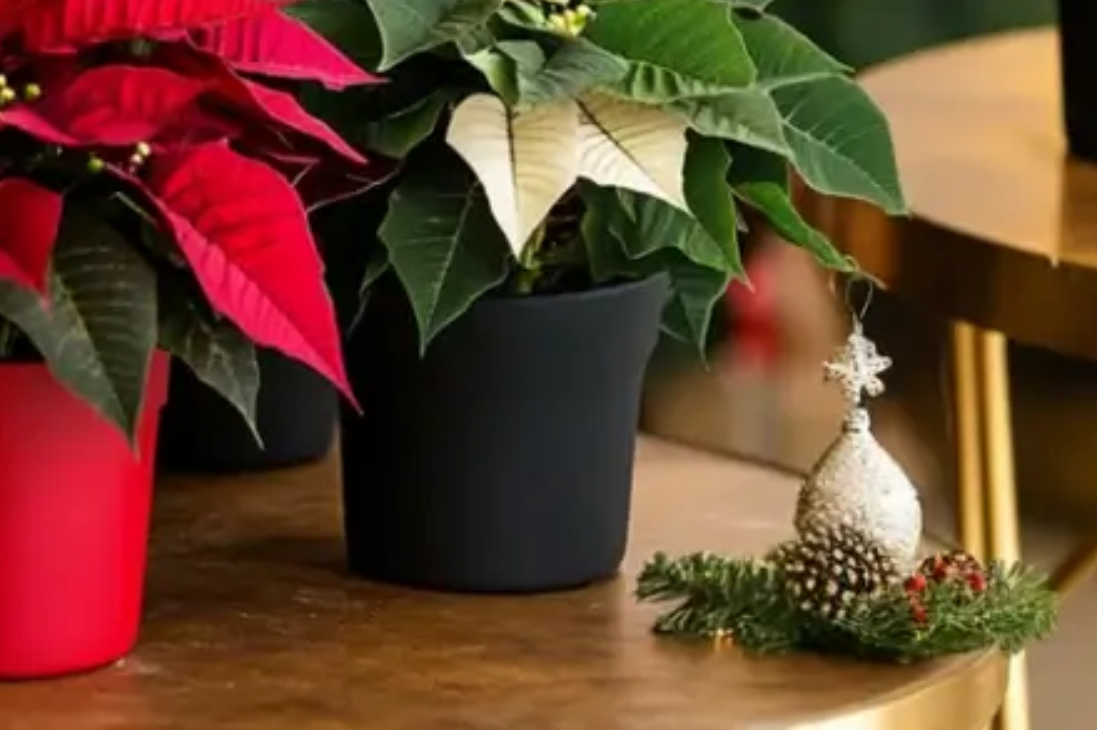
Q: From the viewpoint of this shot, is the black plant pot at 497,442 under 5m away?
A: yep
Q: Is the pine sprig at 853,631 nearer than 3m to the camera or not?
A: yep
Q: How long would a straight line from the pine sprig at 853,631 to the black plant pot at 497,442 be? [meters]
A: 0.15m
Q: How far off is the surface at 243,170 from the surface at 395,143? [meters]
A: 0.11m
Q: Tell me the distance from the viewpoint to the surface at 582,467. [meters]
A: 1.84m
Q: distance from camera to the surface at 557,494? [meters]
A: 1.83m
